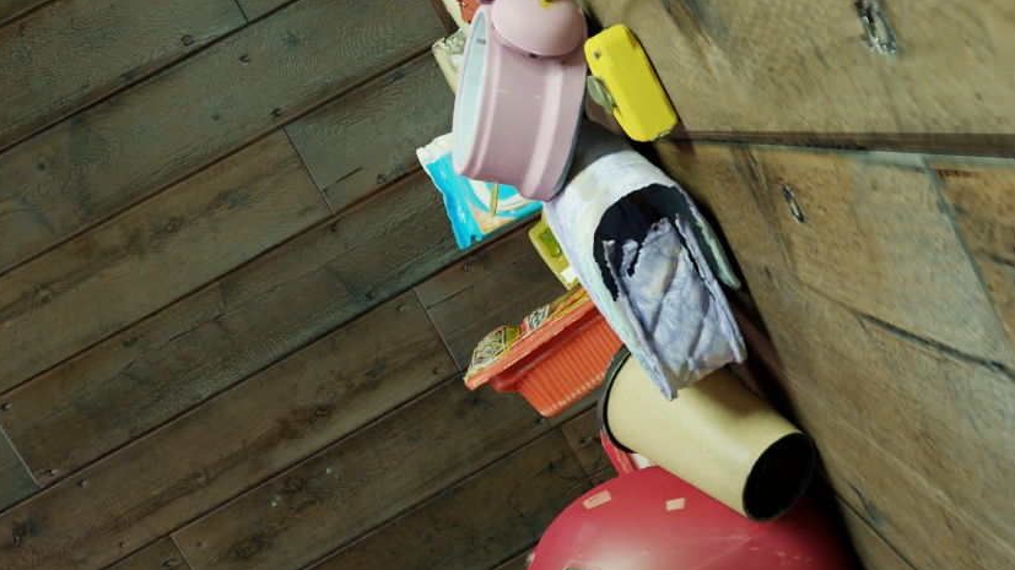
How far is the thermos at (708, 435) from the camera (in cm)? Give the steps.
Edges: (605, 373), (810, 483)
True size parallel to the image plane ≈ 14.8 cm
Size in the image = √((810 − 605)² + (483 − 373)²) = 233 px
Focal length ≈ 1130 px
Depth = focal length × true size ÷ size in the image = 1130 × 14.8 ÷ 233 = 71.8 cm
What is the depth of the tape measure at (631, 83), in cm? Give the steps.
Edges: (598, 32), (655, 140)
True size parallel to the image plane ≈ 6.1 cm
Size in the image = √((655 − 598)² + (140 − 32)²) = 122 px
Depth = focal length × true size ÷ size in the image = 1130 × 6.1 ÷ 122 = 56.5 cm
